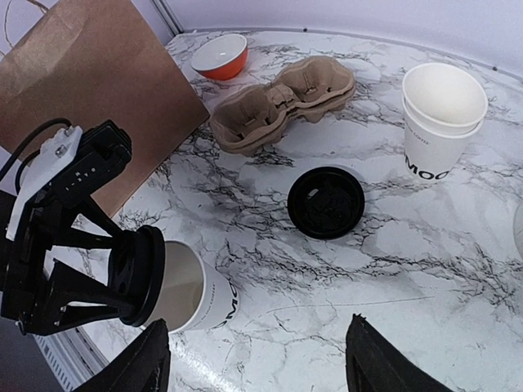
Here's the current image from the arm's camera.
- Looking at the picture, what's the actual width of the black lid at pixel [325, 200], in mm? Leave out the unit.
= 89
- Is the small bowl at pixel [224, 65] farther from the camera than the brown paper bag, or is it the other way around?
= small bowl
- Straight-line distance, the black lid at pixel [325, 200] to the small bowl at pixel [224, 65], in mm? Leave out the unit.
= 299
- How far is the black lid at pixel [325, 200] from where the picture was taken, in mm? Leave out the unit.
= 334
